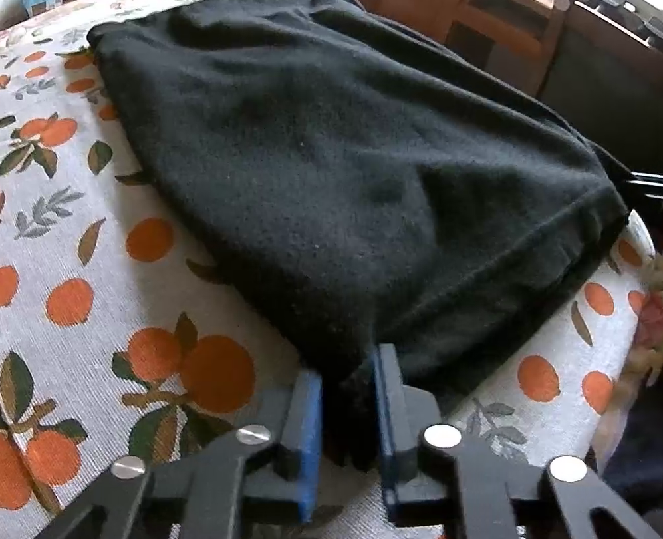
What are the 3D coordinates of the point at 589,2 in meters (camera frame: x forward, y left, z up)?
(0.910, -0.814, 0.850)

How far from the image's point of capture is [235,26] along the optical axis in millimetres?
228

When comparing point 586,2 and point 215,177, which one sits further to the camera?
point 586,2

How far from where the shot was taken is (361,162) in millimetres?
169

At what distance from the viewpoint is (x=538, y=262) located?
155 mm

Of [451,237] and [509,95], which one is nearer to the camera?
[451,237]

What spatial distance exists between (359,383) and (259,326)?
0.042 meters

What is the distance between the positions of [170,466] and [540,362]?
140 mm

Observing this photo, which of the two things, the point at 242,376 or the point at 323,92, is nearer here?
the point at 242,376

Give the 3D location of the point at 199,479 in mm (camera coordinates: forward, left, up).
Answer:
(65, 24, -38)

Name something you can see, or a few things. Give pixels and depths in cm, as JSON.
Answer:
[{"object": "black garment", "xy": [352, 164], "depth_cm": 16.8}]

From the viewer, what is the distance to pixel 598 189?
0.571 feet

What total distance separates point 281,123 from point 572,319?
162mm

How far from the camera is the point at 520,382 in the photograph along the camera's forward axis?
142 millimetres

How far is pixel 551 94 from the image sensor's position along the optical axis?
629 millimetres

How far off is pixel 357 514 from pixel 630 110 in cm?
74.0

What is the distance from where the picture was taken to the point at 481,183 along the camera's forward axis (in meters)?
0.166

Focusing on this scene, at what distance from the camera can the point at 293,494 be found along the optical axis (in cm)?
6.7
